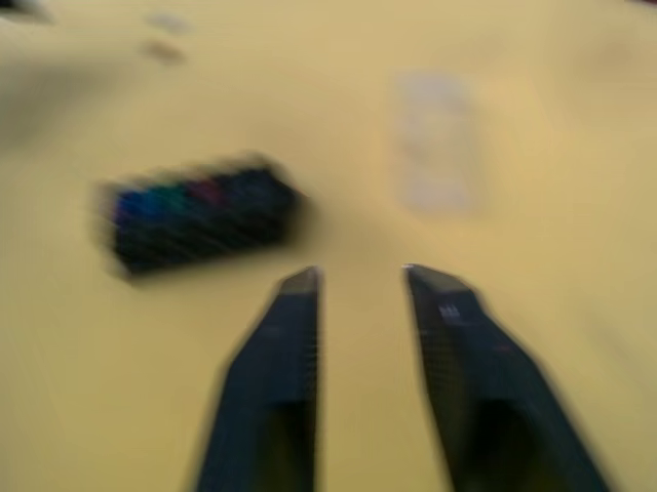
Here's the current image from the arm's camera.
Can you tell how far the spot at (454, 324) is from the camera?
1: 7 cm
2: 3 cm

1

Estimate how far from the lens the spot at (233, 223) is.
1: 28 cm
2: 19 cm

2

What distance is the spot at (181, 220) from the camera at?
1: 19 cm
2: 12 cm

1

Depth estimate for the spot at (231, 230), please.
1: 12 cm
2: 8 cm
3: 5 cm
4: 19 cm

4

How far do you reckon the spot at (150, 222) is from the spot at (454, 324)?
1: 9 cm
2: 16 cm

2

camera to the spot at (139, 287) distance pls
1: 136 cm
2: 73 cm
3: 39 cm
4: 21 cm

4

